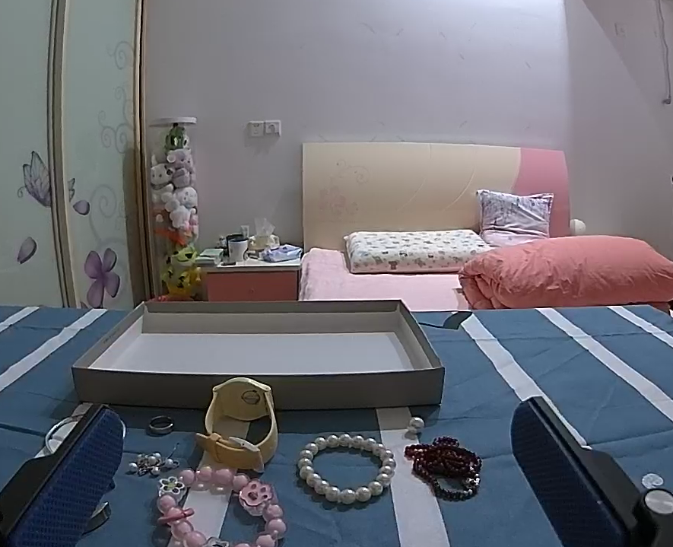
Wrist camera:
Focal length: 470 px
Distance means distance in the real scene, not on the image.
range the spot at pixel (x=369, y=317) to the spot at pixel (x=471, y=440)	0.26 meters.
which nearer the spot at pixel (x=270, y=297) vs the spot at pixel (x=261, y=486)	The spot at pixel (x=261, y=486).
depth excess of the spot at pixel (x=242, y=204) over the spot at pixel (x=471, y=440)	2.14 meters.
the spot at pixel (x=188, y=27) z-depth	2.25 meters.
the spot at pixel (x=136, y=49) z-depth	2.19 meters.
